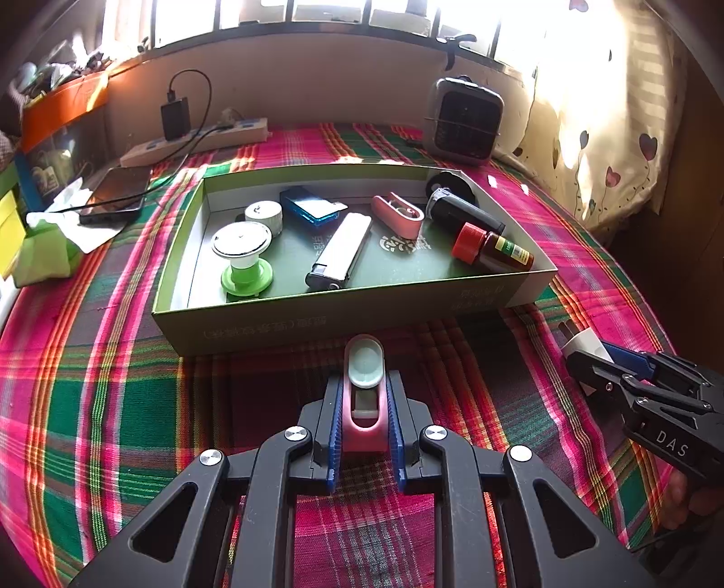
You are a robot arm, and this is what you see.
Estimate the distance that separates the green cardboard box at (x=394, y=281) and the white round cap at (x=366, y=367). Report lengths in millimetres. 79 millimetres
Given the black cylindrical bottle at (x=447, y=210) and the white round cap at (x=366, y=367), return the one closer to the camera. the white round cap
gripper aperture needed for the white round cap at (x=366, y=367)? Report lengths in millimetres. 15 millimetres
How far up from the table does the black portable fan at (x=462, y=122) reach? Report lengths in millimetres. 122 millimetres
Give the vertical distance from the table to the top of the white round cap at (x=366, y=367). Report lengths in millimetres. 23 millimetres
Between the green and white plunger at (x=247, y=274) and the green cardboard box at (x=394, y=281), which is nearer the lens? the green and white plunger
